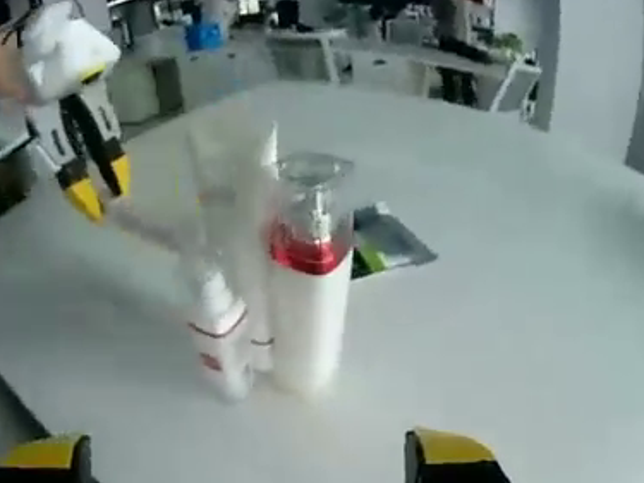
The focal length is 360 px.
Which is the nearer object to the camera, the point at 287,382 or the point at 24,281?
the point at 287,382

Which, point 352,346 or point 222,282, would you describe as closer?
point 222,282

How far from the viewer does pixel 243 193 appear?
189 millimetres

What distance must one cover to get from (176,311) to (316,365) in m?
0.159

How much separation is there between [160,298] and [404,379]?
0.238m

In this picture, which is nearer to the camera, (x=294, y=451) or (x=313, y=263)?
(x=313, y=263)

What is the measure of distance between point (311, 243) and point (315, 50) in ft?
6.733

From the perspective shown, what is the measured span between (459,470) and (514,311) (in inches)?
11.66

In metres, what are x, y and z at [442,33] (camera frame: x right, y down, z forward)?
(1.555, -2.479, 3.700)

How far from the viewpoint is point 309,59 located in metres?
1.968

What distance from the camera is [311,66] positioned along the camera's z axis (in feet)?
6.549

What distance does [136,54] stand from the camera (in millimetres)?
3004

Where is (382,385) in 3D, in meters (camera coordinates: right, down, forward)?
(0.049, 0.108, 0.261)

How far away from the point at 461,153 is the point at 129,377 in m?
0.672

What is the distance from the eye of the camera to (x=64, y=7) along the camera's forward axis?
195mm

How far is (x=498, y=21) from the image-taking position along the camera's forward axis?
386.8cm

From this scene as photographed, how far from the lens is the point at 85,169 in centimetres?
27.2

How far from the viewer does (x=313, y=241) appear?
182 mm

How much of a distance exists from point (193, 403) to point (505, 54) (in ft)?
17.938

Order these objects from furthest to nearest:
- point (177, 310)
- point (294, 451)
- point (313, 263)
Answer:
point (177, 310) > point (294, 451) > point (313, 263)

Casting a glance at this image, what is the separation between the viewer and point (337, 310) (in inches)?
8.22

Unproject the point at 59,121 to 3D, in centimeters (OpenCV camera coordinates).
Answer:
(-22.2, -11.5, 24.6)

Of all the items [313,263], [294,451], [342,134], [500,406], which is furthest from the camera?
[342,134]
